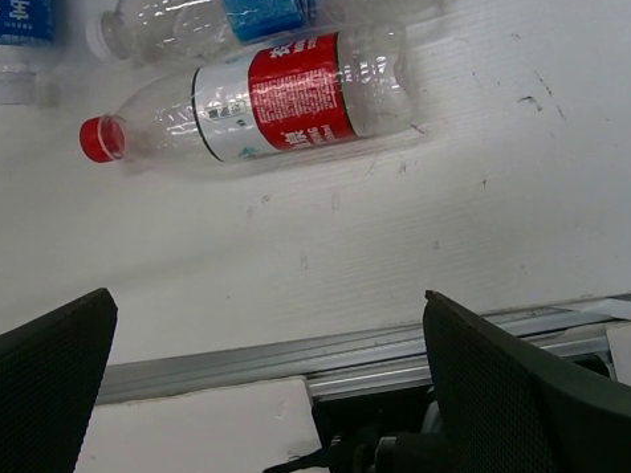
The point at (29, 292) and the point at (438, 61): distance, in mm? 378 mm.
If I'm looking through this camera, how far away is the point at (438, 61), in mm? 326 mm.
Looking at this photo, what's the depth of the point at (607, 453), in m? 0.064 m.
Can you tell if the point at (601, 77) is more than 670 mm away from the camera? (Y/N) N.
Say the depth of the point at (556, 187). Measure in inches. 12.7 in.
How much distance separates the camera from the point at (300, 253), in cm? 37.0 cm.
